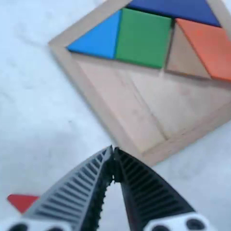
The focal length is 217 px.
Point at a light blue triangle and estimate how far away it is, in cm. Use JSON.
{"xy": [97, 40], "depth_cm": 15.6}
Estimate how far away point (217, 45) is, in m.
0.16
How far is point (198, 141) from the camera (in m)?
0.18
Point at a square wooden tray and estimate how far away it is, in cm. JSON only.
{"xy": [92, 98], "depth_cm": 16.4}
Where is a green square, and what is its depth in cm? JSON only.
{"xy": [142, 38], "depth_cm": 15.5}
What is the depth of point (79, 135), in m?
0.18
